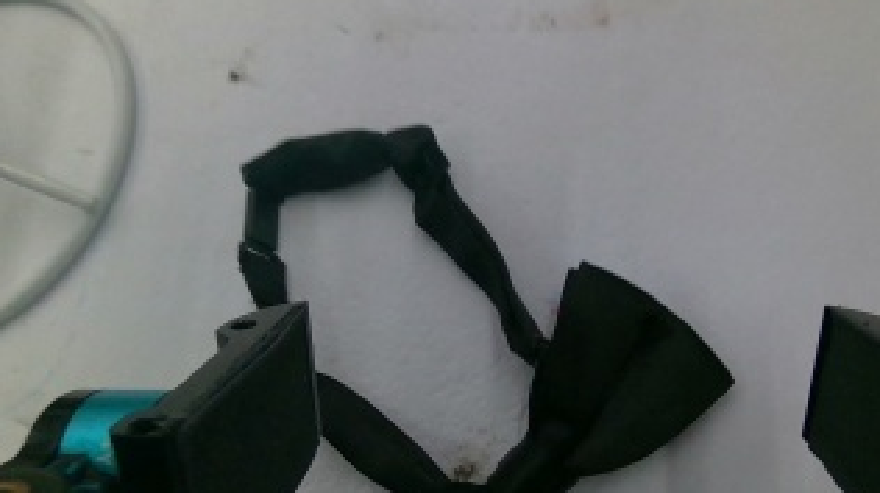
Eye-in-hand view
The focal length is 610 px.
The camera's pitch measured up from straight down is 24°.
